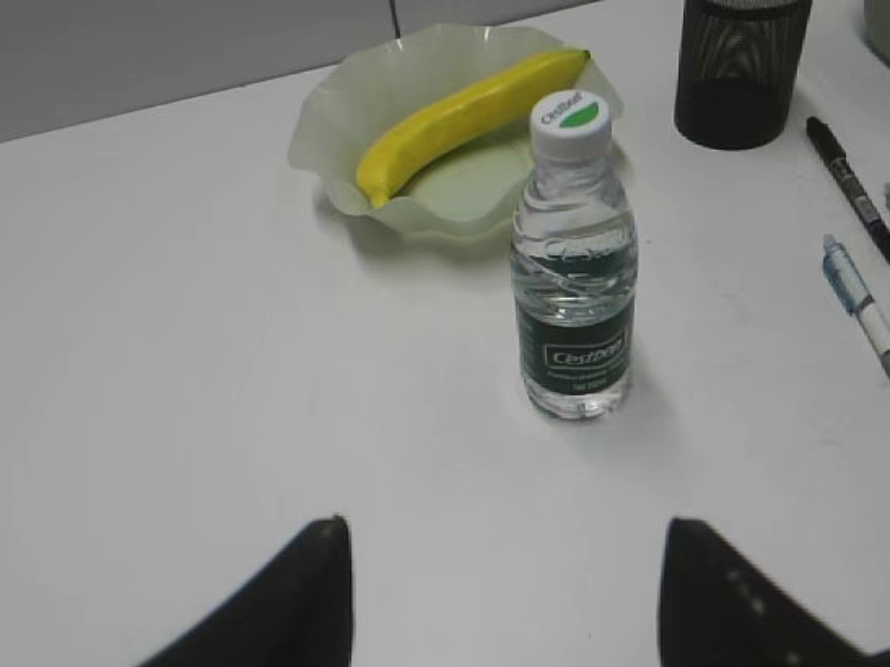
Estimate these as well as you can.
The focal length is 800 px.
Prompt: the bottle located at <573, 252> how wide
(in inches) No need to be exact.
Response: approx. 2 in

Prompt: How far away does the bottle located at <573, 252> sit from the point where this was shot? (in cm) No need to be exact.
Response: approx. 33 cm

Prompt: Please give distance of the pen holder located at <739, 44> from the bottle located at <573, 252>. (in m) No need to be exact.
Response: approx. 0.25 m

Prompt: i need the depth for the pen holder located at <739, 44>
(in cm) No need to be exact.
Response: approx. 49 cm

